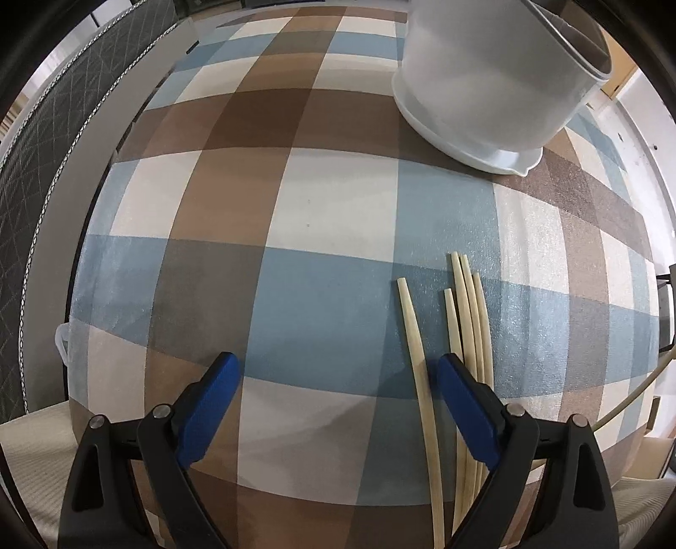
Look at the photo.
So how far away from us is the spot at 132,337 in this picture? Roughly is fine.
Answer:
0.11 m
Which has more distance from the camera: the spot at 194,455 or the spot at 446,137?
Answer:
The spot at 446,137
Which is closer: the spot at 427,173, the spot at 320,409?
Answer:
The spot at 320,409
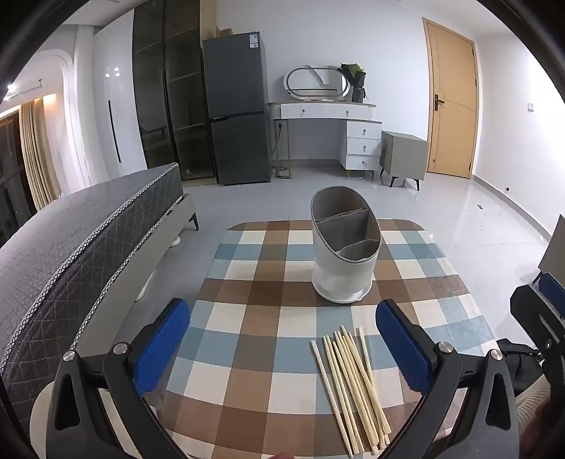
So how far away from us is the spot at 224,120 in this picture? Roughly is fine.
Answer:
1.57 m
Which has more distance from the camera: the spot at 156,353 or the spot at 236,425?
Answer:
The spot at 236,425
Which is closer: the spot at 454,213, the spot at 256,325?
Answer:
The spot at 256,325
